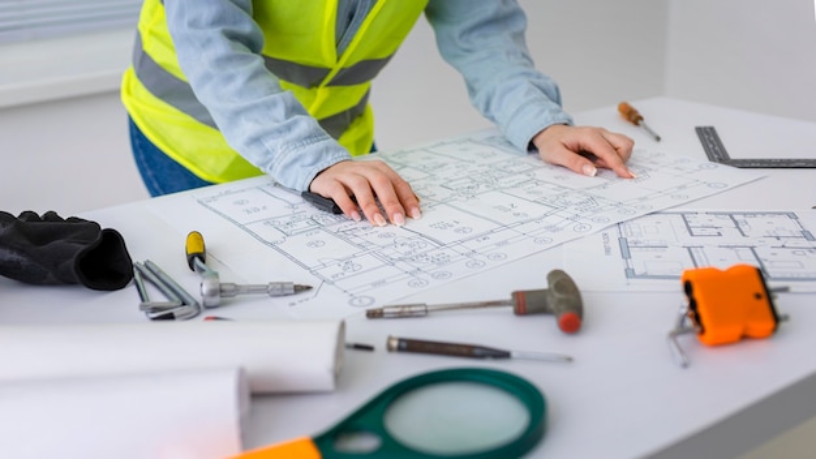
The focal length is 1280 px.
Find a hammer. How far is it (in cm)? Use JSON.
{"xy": [519, 301], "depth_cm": 131.1}
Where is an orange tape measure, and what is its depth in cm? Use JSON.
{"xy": [725, 307], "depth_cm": 122.9}
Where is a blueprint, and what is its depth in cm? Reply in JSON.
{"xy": [455, 219], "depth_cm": 159.2}
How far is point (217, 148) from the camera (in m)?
2.015
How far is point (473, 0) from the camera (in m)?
2.097
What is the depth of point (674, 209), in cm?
160.6
